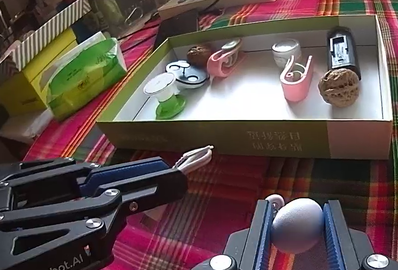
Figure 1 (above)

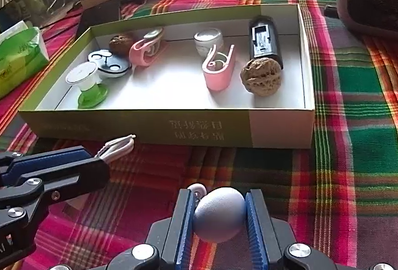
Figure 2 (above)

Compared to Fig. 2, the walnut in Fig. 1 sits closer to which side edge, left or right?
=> Right.
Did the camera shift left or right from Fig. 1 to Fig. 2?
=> Right.
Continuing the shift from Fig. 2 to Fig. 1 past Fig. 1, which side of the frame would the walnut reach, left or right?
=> Right.
